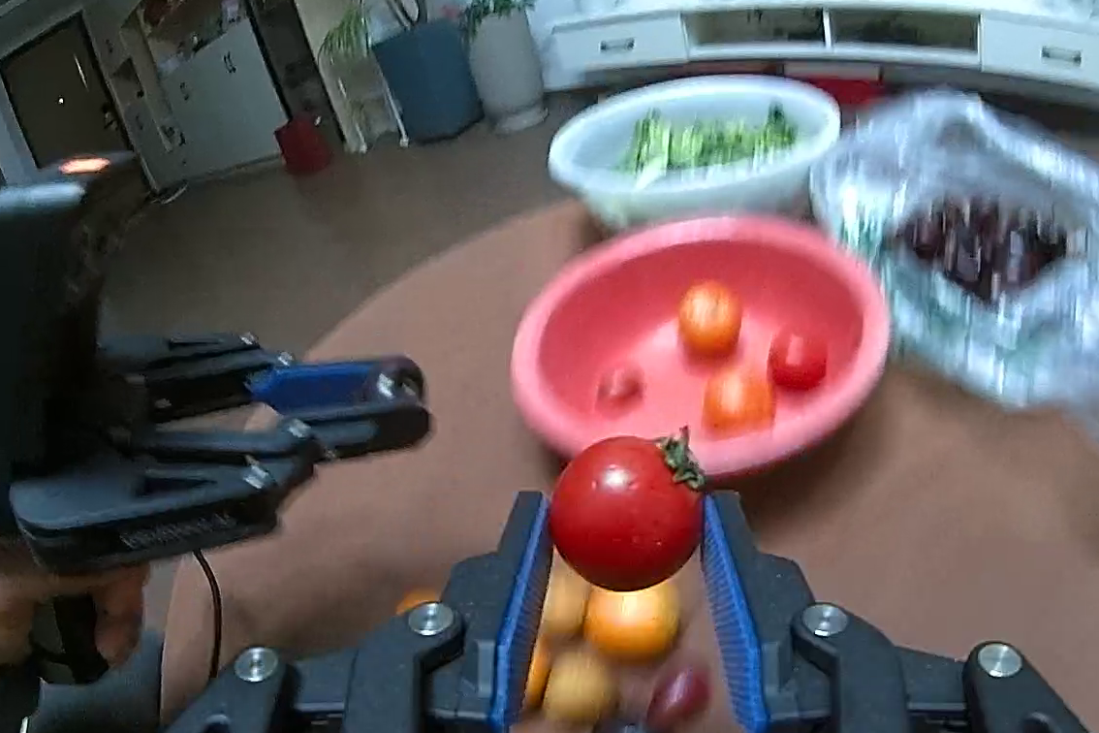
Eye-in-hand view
Question: If the red bowl at x=608, y=312 were used as a stand-in for the size of the red tomato at x=623, y=518, would that underestimate or overestimate the size of the red tomato at x=623, y=518?
Answer: overestimate

Question: In a smallest-to-largest lineup, would putting the red bowl at x=608, y=312 before the red tomato at x=623, y=518 be a mistake?
Answer: yes

